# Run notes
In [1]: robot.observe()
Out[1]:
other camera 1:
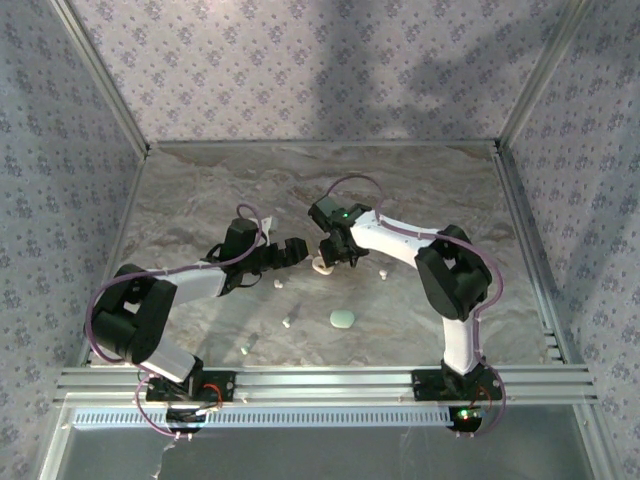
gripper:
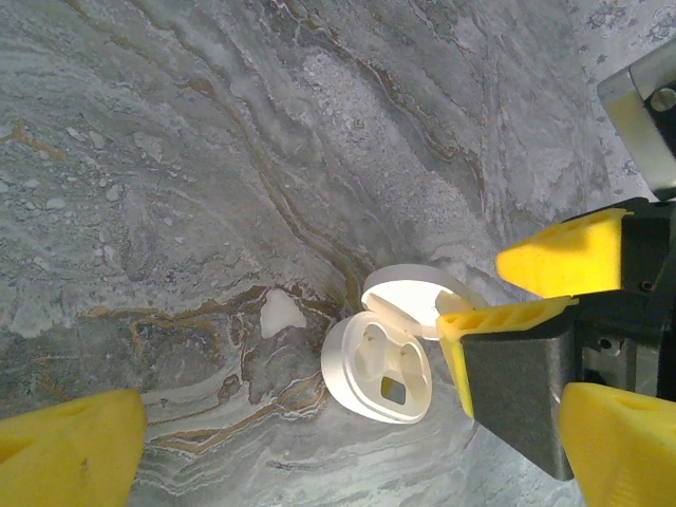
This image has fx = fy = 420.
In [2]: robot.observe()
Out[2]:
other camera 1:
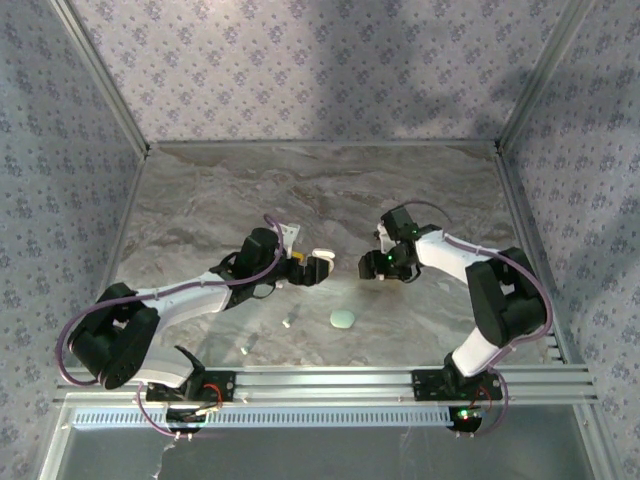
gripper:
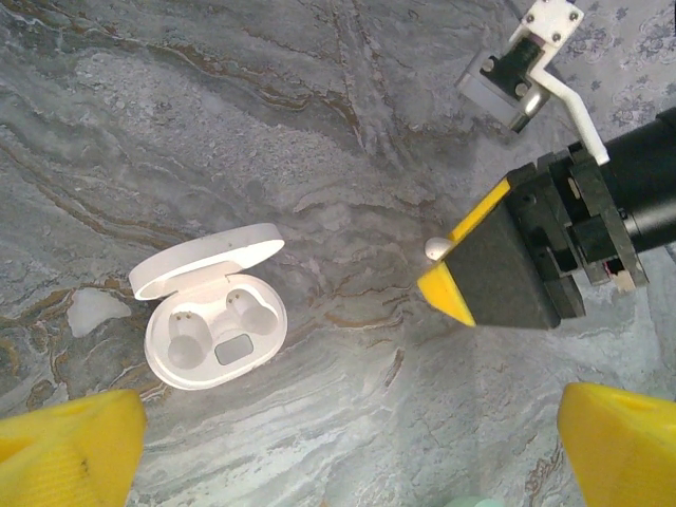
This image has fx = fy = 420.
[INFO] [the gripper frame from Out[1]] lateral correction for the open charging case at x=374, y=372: right 1.1 centimeters
